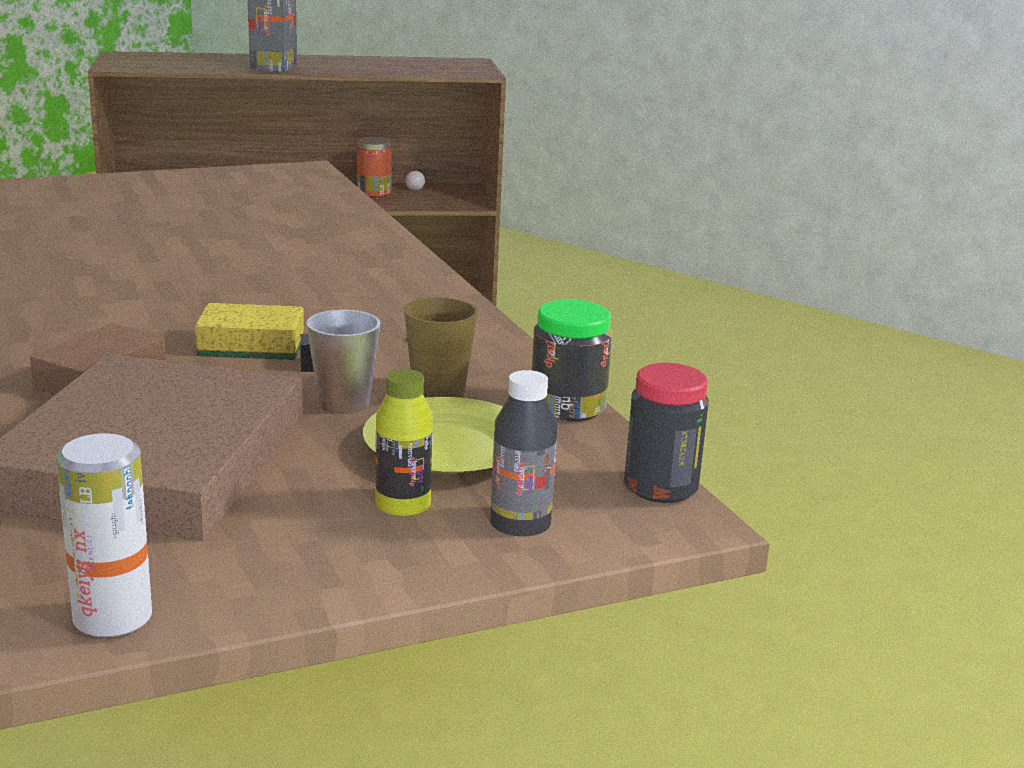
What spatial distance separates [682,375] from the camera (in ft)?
3.618

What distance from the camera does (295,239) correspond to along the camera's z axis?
1.740m

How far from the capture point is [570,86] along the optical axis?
4311 millimetres

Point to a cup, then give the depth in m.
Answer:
(441, 343), 1.249 m

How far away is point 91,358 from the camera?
1263mm

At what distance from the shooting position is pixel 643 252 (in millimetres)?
4336

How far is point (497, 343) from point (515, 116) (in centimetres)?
315.9

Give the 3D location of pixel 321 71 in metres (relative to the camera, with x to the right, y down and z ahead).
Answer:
(-0.384, -0.630, 2.671)

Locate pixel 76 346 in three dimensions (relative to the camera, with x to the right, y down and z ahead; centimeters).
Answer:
(-42.4, -3.6, 128.8)

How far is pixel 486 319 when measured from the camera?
1.501 meters

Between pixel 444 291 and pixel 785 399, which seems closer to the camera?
pixel 444 291

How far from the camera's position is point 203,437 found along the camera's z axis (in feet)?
3.605

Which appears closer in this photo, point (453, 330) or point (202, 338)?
point (453, 330)

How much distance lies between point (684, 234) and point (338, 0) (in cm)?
158.8

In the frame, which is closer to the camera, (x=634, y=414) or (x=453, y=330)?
(x=634, y=414)

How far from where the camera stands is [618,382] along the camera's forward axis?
3.431 meters

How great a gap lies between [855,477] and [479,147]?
1128mm

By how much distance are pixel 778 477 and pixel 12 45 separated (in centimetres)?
321.1
